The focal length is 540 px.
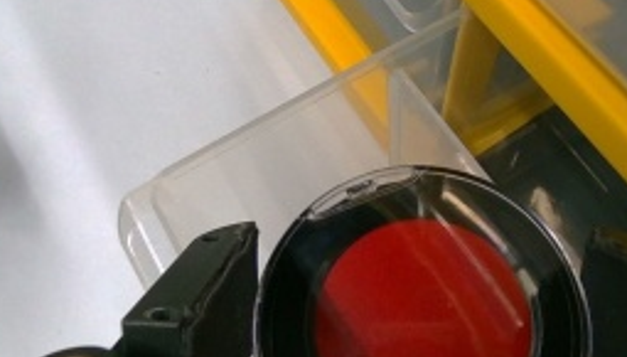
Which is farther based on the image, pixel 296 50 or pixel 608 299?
pixel 296 50

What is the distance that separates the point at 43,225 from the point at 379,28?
16.7cm

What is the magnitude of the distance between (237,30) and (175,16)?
0.110 ft

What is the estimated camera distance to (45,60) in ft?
0.919

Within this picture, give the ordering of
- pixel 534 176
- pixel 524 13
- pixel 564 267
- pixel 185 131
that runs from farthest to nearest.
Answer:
pixel 185 131, pixel 534 176, pixel 524 13, pixel 564 267

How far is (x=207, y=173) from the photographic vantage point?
0.443ft

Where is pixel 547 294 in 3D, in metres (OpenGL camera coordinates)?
(0.036, -0.018, -0.079)

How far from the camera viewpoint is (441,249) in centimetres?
8.3

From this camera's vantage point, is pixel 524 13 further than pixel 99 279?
No

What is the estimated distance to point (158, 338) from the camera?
0.211 feet

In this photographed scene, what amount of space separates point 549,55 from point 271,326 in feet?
0.283

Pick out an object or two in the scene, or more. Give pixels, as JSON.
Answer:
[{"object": "clear plastic drawer", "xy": [215, 188]}]

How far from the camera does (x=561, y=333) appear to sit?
7.6 cm

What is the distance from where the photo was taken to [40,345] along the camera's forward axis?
21.9 cm

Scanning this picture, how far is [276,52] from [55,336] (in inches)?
6.26

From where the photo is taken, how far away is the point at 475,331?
0.078 metres

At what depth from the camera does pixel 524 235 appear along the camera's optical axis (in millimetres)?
82

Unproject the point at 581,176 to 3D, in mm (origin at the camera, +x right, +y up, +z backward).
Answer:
(113, 1, -216)
